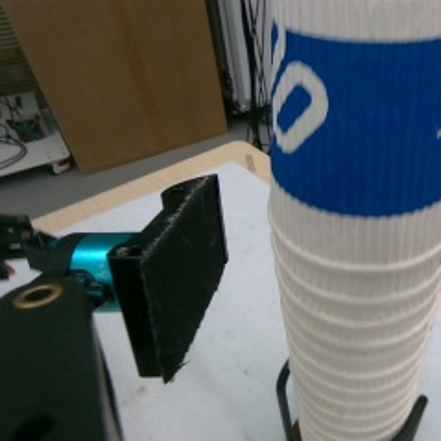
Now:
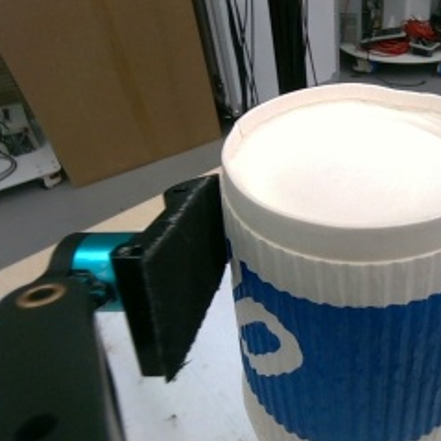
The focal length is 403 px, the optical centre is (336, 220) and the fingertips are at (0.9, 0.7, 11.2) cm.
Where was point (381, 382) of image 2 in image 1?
[395, 133]
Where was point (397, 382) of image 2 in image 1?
[394, 135]
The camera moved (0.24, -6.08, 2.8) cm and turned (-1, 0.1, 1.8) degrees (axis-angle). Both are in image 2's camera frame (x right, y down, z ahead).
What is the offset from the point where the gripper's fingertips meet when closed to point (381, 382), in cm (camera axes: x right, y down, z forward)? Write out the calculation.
Match in image 1: (395, 133)
Lens distortion: small
Without the rotation = (395, 133) rotated by (1, -0.1, -1.8) degrees = (392, 124)
Disparity in y = 124 - 382 = -258 px
Pixels from centre = 124 - 220 = -96 px
Depth = (focal length × move down - pixels from centre × move ahead) / disparity = (403 × (-6.08) - (-96) × 2.8) / (-258) = (-2450.24 - (-268.8)) / (-258) = -2181.44 / (-258) = 8.5 cm
Right of the camera = (x - centre x) × depth / focal length = (381 - 336) × 8.5 / 403 = 0.9 cm
Down from the camera = (y - centre y) × depth / focal length = (382 - 220) × 8.5 / 403 = 3.4 cm
From the fingertips = (right, down, depth) - fingertips = (0.9, 3.4, 8.5) - (0.9, 0.7, 11.2) = (0.0, 2.7, -2.7) cm
Would closing now pinch that exact spot? maybe
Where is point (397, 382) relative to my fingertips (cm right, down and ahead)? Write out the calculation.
Match in image 1: (394, 135)
Lens distortion: small
Without the rotation = (394, 135) rotated by (1, -0.1, -1.8) degrees = (391, 126)
Disparity in y = 126 - 382 = -256 px
Pixels from centre = 126 - 220 = -94 px
Depth = (focal length × move down - pixels from centre × move ahead) / disparity = (403 × (-6.08) - (-94) × 2.8) / (-256) = (-2450.24 - (-263.2)) / (-256) = -2187.04 / (-256) = 8.5 cm
Right of the camera = (x - centre x) × depth / focal length = (397 - 336) × 8.5 / 403 = 1.3 cm
Down from the camera = (y - centre y) × depth / focal length = (382 - 220) × 8.5 / 403 = 3.4 cm
From the fingertips = (right, down, depth) - fingertips = (1.3, 3.4, 8.5) - (0.9, 0.7, 11.2) = (0.4, 2.7, -2.7) cm
Would closing now pinch that exact spot? no
